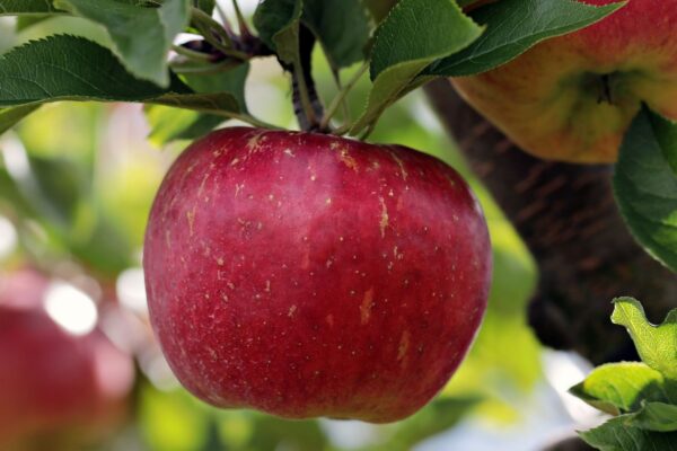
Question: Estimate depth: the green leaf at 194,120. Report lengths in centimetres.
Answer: Approx. 44.4 centimetres.

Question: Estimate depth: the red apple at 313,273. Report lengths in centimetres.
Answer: Approx. 35.6 centimetres.

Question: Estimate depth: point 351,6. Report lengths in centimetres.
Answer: Approx. 40.7 centimetres.

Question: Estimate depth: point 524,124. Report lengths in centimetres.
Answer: Approx. 41.9 centimetres.

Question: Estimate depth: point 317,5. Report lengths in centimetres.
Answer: Approx. 40.7 centimetres.

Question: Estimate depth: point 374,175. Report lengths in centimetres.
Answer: Approx. 36.3 centimetres.

